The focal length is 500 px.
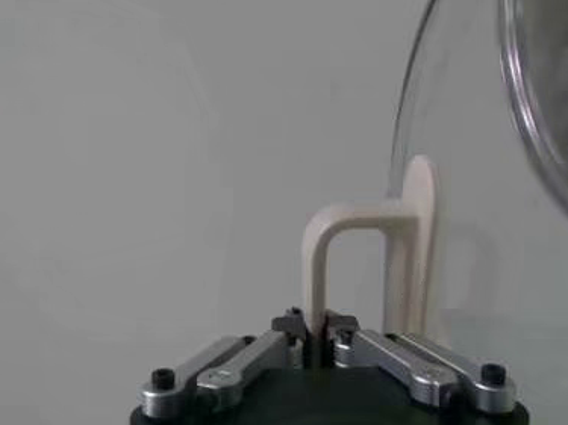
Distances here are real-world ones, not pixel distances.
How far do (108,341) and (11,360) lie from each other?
5.02 inches

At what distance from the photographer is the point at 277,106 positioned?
0.510 meters

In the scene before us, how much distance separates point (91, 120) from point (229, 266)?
0.216m

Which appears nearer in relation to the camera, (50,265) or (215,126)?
(215,126)

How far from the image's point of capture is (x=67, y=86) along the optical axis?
519 millimetres

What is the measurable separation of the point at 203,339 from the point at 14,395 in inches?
10.01

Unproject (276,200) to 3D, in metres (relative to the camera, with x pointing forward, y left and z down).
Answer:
(0.535, 0.008, -0.013)

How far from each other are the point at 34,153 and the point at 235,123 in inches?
8.82

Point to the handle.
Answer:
[382, 262]

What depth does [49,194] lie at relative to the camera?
54.9cm

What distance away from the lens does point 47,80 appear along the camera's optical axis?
20.39 inches

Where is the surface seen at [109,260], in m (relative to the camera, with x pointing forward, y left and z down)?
(0.564, 0.197, 0.055)

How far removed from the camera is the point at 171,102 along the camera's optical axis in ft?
1.691

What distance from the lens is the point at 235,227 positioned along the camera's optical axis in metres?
0.545

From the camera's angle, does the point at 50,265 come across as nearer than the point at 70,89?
No

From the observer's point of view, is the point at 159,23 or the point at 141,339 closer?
the point at 159,23

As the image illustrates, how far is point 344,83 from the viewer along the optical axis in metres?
0.502

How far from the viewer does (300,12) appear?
48.7 cm
